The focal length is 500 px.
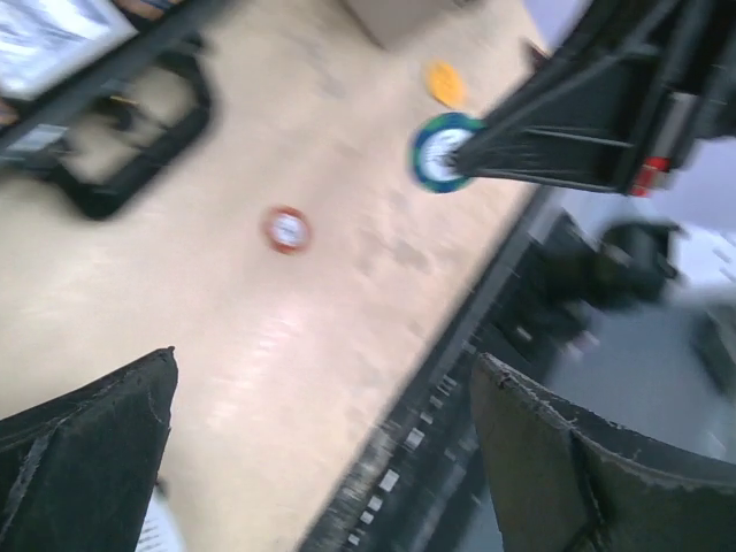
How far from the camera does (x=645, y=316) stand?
731 millimetres

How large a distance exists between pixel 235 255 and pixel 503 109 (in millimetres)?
231

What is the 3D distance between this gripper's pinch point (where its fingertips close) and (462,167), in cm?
13.0

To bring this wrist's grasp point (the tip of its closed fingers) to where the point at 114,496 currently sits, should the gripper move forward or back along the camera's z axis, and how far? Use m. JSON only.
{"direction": "back", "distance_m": 0.045}

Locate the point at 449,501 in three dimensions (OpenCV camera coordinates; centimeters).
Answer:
(7.8, 21.7, 47.4)

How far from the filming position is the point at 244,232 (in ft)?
1.272

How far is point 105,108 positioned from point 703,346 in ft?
3.029

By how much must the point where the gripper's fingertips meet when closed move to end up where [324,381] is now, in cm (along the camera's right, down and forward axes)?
(-2.4, 6.4, 27.0)

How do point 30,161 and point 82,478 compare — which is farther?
point 30,161

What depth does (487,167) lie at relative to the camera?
0.777 feet

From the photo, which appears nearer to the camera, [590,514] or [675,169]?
[590,514]

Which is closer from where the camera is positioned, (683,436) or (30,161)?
(30,161)

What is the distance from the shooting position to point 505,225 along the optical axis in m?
0.577

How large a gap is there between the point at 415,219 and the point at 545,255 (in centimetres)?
19.5

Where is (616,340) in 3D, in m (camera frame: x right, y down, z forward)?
(0.338, 0.088, 0.679)

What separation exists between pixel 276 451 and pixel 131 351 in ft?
0.447

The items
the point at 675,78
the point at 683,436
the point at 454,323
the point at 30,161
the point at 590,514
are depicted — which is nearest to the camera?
the point at 590,514

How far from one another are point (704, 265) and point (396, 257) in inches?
11.04

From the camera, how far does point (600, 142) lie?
23.2 centimetres

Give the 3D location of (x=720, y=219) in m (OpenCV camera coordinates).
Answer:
(0.519, -0.084, 0.741)

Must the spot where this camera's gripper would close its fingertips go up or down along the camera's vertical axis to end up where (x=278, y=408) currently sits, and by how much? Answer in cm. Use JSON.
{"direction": "down", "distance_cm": 8.0}

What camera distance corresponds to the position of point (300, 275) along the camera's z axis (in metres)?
0.414

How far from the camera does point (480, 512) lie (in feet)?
1.622

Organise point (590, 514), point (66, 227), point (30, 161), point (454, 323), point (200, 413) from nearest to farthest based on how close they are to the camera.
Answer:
point (590, 514)
point (30, 161)
point (66, 227)
point (200, 413)
point (454, 323)

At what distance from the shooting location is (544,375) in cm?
57.8

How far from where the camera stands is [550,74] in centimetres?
22.9

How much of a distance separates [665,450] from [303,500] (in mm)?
364
